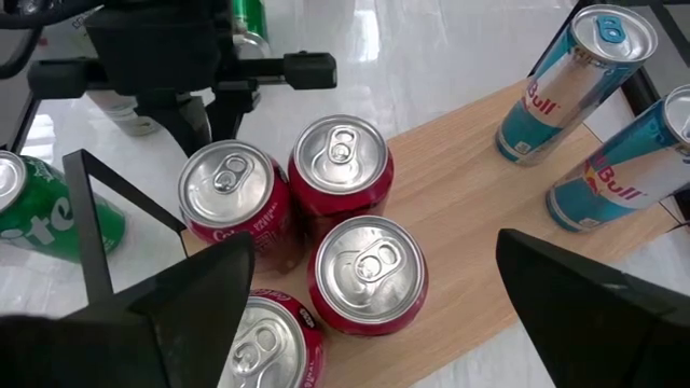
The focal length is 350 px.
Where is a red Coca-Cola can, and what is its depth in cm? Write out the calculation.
Location: (368, 274)
Edges: (307, 275), (427, 275)
Size in the image = 427 - 307 = 120 px
True size ~ 6.2 cm
Distance = focal length * true size / size in the image = 350 * 6.2 / 120 = 18.1 cm
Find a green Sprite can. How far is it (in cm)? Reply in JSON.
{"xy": [250, 38], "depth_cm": 39.8}
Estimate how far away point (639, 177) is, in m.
0.224
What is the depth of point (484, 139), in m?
0.348
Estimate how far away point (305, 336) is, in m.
0.168
